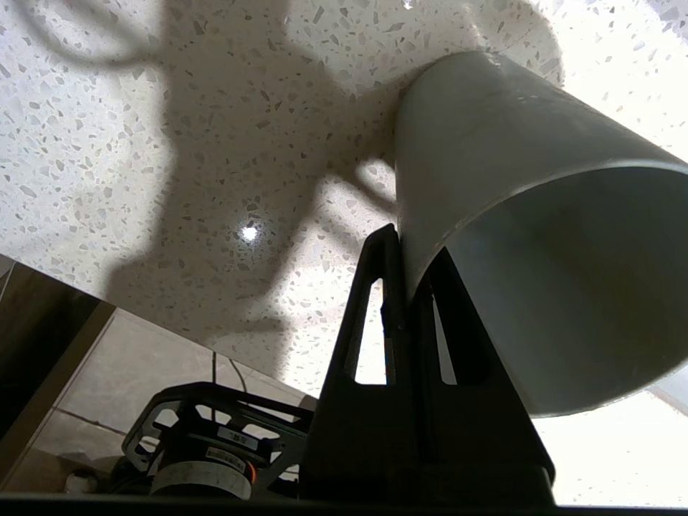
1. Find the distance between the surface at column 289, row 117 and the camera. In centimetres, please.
19.5 cm
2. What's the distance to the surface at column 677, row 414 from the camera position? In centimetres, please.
29.8 cm
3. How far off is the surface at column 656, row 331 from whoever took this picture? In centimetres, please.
12.2 cm
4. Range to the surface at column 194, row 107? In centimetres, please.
19.4 cm
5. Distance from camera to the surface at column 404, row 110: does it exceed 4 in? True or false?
True
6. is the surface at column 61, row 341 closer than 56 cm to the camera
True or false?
False
